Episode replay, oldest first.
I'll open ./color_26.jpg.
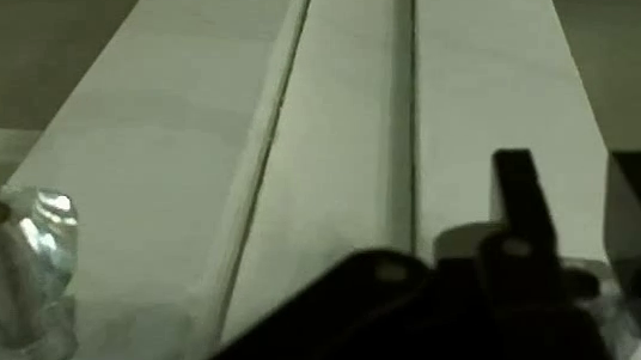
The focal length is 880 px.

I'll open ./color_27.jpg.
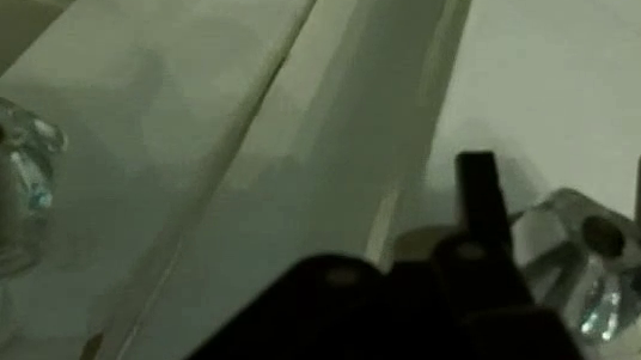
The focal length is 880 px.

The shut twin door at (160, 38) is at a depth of 26.1 cm.
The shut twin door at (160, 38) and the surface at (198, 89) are 2.2 cm apart.
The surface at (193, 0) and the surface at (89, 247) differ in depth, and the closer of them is the surface at (89, 247).
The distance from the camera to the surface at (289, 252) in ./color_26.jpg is 23.5 cm.
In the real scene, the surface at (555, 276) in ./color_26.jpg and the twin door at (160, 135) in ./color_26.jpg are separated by 16.0 cm, point to point.
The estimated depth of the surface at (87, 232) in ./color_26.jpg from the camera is 21.8 cm.
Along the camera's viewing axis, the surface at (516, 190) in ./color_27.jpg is 20.2 cm out.
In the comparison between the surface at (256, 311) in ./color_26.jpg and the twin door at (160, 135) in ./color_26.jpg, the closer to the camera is the surface at (256, 311) in ./color_26.jpg.
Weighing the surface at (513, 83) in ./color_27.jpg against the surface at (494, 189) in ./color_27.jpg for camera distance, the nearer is the surface at (494, 189) in ./color_27.jpg.
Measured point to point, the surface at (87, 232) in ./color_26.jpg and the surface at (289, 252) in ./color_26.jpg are 5.0 cm apart.
